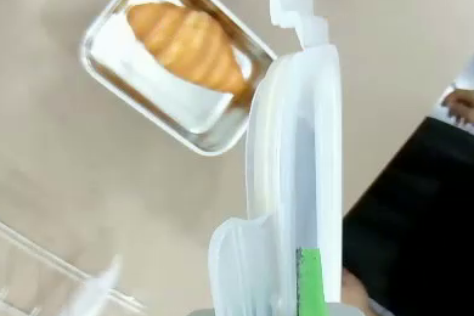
teleop here, will the bread at [185, 38] fit between the pads at 2.7 cm open? Reply YES or NO. NO
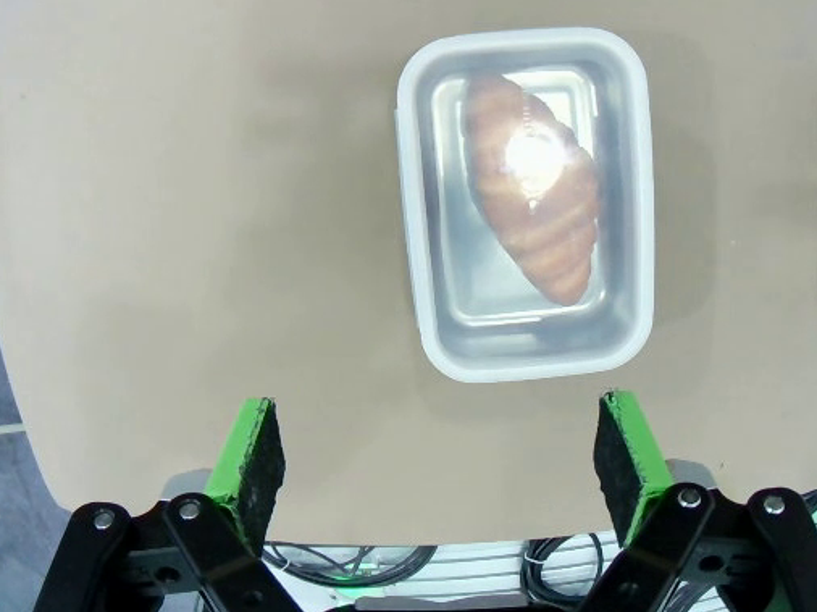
teleop here, will the container at [490, 328] fit between the pads at 20 cm open? Reply YES or NO. YES
